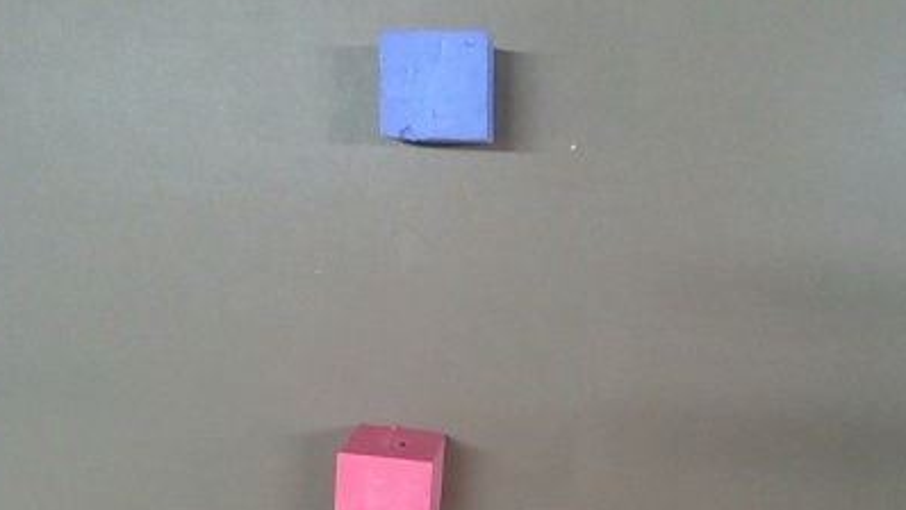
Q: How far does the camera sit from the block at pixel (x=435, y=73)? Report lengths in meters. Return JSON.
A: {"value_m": 0.495}
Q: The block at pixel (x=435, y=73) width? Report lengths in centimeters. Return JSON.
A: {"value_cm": 6.3}
